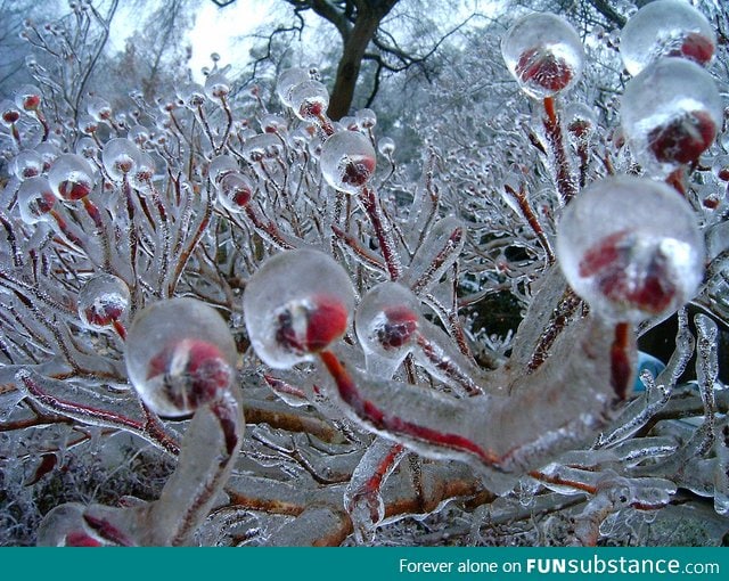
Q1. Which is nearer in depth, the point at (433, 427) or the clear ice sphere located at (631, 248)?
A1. The clear ice sphere located at (631, 248).

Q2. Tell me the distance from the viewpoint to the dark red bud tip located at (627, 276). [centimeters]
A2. 12.3 cm.

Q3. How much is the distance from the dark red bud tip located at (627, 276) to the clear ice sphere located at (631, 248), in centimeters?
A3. 0.4 cm.

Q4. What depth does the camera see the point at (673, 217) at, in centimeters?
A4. 12.4 cm.

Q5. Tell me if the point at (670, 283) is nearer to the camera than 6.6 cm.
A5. No.

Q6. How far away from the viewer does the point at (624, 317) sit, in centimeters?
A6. 12.6 cm.

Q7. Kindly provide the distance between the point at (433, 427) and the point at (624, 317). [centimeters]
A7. 4.0 cm.

